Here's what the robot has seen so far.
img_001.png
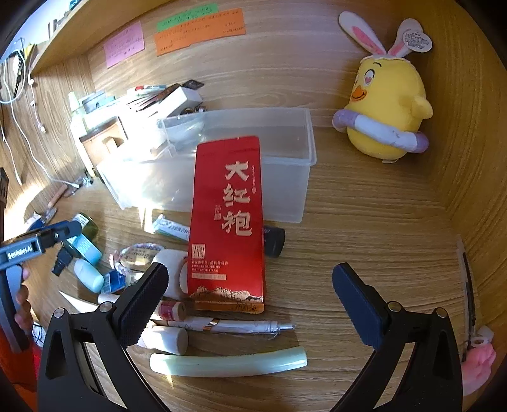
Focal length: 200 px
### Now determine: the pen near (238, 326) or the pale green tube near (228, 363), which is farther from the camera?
pen

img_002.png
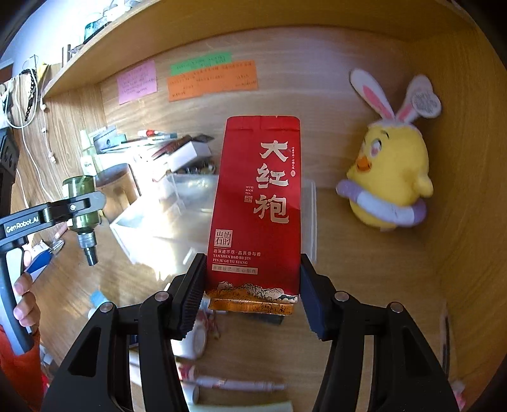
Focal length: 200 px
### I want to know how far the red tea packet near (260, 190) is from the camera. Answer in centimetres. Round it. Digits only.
12

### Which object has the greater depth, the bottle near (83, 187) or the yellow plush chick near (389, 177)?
yellow plush chick

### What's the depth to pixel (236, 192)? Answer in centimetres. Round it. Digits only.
12

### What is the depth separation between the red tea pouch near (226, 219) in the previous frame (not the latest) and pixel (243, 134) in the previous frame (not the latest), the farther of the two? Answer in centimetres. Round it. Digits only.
15

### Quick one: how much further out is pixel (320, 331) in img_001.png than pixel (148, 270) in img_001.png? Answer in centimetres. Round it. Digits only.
2

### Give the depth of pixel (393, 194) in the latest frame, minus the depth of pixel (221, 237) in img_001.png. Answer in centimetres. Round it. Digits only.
8

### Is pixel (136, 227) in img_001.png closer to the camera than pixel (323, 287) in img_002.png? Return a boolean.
False

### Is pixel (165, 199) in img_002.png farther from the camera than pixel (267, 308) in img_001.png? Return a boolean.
True

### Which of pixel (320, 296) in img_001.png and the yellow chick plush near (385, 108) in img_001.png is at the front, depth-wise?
pixel (320, 296) in img_001.png

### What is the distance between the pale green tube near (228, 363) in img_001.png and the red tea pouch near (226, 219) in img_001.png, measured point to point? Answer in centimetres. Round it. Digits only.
10

